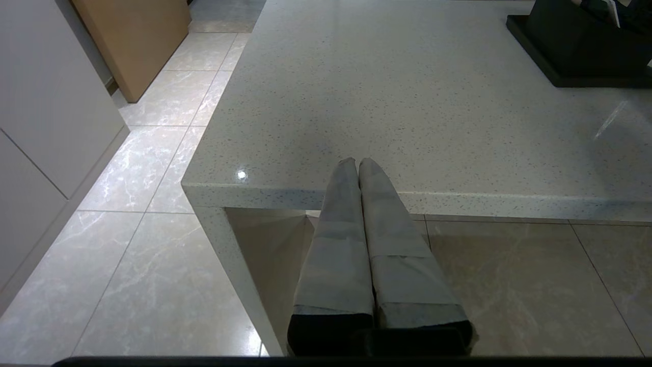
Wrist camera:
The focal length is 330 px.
> Tell me the distance from the viewpoint to the spot at [131, 198]. Use m. Round it.
It's 1.6 meters away.
> Distance of the spot at [554, 322] from camera < 3 meters?
yes
> What depth would a depth sensor at the camera report for the spot at [132, 16]? Use m. Round it.
It's about 2.2 meters away.
> The spot at [50, 190]: more than 1 meter from the lens or not?
yes
> Where along the depth axis is the spot at [464, 272], counting from the camera? Use m. Round it.
About 1.3 meters.
